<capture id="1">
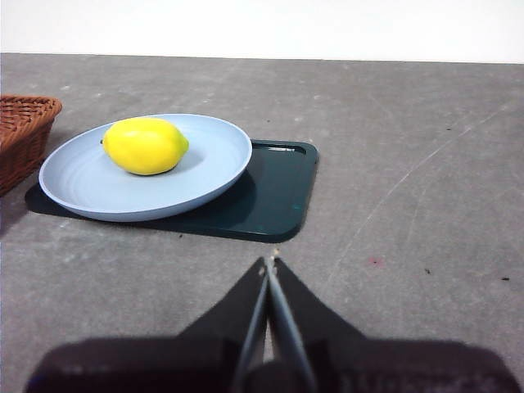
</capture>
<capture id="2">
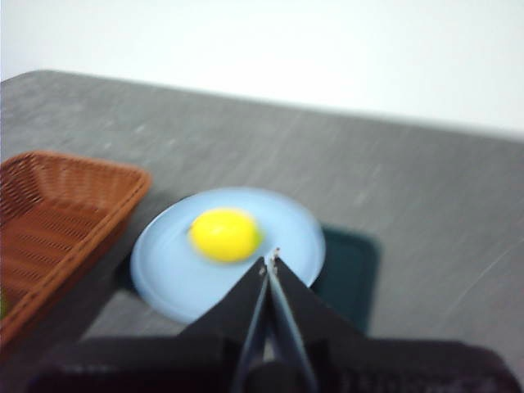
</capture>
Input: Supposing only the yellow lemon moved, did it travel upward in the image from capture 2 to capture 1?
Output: yes
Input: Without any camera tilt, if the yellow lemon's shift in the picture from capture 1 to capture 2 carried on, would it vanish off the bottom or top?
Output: bottom
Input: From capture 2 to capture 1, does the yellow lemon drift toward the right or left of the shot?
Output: left
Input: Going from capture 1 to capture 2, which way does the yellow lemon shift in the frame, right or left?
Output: right
